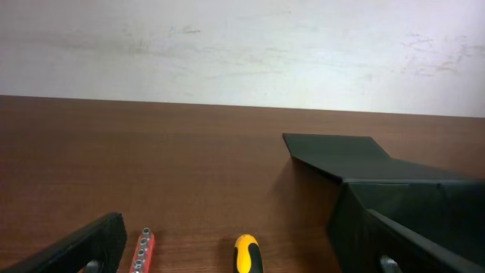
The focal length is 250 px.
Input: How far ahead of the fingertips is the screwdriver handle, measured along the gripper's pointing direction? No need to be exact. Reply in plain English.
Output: 9cm.
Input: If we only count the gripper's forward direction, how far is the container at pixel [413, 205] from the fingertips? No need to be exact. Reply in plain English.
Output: About 16cm along the axis.
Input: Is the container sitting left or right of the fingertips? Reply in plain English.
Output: Easy: right.
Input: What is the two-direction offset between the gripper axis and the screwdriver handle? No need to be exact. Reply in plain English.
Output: I'd say 0cm right and 14cm down.
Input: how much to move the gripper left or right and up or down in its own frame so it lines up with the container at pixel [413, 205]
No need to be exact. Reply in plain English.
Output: You'd move 21cm right and 13cm down.
